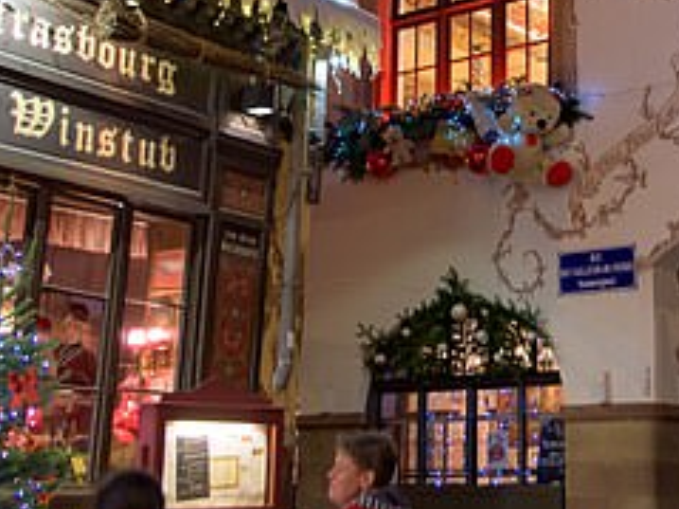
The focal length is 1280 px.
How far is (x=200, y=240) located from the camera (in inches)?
374

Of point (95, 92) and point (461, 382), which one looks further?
point (461, 382)

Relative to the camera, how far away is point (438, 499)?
13.3 meters

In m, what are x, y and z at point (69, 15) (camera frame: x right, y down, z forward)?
(-1.79, -1.61, 8.80)

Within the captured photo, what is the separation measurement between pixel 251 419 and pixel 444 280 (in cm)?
593

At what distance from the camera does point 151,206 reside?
30.0 ft

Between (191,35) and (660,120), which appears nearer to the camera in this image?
(191,35)

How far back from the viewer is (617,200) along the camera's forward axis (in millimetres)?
12498

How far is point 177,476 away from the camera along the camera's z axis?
25.2 feet

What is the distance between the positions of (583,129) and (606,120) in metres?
0.27

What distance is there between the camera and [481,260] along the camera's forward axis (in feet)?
44.3

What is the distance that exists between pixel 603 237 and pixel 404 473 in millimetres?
3370

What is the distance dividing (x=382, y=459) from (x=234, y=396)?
121 inches

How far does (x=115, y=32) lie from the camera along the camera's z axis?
29.5 feet

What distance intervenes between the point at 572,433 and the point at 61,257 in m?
5.67

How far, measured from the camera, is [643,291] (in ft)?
40.0

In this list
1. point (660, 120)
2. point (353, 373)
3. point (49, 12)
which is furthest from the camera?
point (353, 373)

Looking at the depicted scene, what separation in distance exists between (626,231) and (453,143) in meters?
2.08

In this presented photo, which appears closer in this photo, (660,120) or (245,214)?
(245,214)

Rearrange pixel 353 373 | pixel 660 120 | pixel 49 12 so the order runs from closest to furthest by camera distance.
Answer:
pixel 49 12 < pixel 660 120 < pixel 353 373

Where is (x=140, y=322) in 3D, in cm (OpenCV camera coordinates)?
(-135, 46, 919)

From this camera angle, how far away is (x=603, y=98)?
12.8 m

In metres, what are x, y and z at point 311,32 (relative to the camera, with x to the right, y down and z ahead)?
(-0.21, -1.68, 9.72)
